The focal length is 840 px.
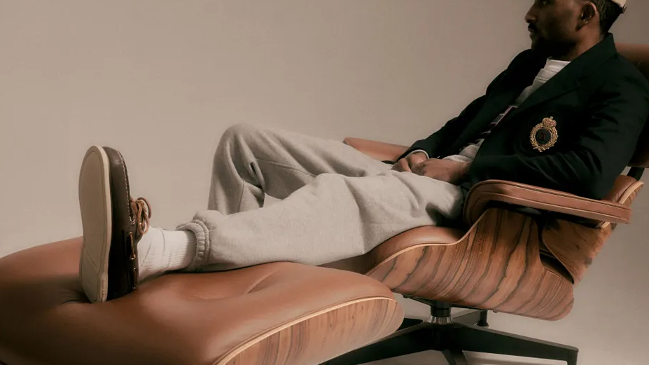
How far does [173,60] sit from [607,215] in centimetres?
221

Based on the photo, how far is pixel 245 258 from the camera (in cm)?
162

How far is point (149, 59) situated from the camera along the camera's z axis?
352 cm

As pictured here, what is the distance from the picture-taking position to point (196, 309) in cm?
136

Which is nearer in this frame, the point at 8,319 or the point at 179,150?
the point at 8,319

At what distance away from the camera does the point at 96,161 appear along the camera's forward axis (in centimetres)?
135

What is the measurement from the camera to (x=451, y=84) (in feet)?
12.2

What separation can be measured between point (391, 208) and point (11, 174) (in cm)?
197

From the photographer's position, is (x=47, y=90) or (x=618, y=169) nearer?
(x=618, y=169)

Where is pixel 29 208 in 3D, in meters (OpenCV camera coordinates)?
(-1.12, 0.10, 3.18)

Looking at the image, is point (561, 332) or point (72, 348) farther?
point (561, 332)

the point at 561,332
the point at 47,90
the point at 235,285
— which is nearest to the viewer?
the point at 235,285

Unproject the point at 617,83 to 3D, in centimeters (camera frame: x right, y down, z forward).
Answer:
(72, -24, 207)

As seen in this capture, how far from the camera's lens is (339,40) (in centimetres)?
368

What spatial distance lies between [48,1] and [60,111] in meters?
0.45

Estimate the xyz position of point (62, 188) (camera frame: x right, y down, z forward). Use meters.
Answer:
(-1.02, 0.02, 3.27)

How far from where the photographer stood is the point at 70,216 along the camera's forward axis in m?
3.19

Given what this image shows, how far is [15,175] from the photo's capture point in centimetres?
327

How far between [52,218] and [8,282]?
5.67 feet

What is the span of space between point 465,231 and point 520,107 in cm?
44

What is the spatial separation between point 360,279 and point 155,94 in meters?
2.21

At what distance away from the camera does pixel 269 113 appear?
3.60 meters

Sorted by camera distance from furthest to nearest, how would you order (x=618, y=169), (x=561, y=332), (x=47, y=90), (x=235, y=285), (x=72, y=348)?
(x=47, y=90) > (x=561, y=332) > (x=618, y=169) > (x=235, y=285) > (x=72, y=348)
